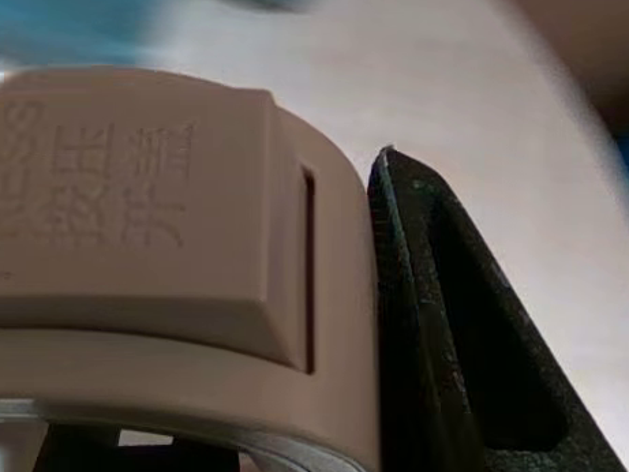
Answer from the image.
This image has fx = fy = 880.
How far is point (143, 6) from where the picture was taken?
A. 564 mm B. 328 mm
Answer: B.
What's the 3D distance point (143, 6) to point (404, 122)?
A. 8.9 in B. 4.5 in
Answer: B.
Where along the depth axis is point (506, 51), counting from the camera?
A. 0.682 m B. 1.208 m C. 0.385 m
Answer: C.
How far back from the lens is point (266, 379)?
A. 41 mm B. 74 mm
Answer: B.
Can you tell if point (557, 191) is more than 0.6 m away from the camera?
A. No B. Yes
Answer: A.
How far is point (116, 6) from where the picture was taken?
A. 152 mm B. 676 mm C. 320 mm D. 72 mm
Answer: C.
